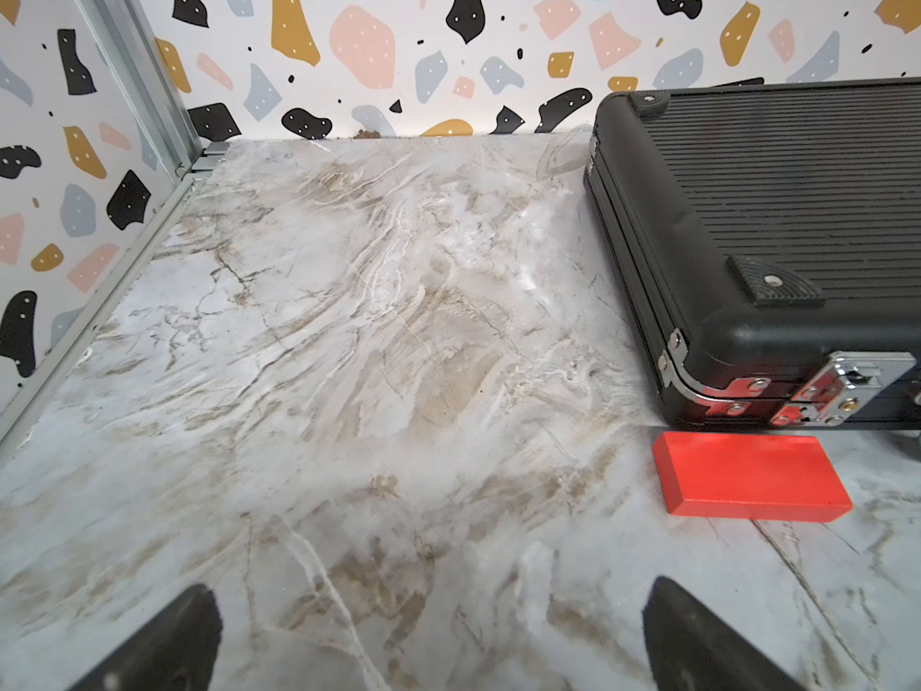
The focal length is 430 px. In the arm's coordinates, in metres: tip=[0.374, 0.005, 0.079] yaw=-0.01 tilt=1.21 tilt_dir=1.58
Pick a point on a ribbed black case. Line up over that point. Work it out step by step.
Ribbed black case: at (871, 192)
Where the gripper would land: (440, 662)
Error right in the picture ~ 0.199 m
Error up in the picture ~ 0.156 m
Picture right, in the arm's axes = (cos(yaw), sin(yaw)) = (cos(-0.01), sin(-0.01)) = (1.000, -0.010)
Picture up, in the arm's axes = (-sin(yaw), cos(yaw)) = (0.010, 1.000)
Move = error right * picture right + error up * picture up = 0.199 * (1.000, -0.010) + 0.156 * (0.010, 1.000) = (0.201, 0.154) m
Goal = tip + move = (0.374, 0.005) + (0.201, 0.154) = (0.575, 0.159) m
Distance to move = sqrt(0.201**2 + 0.154**2) = 0.253 m
Lined up already (within 0.02 m)? 0.253 >= 0.02, so no
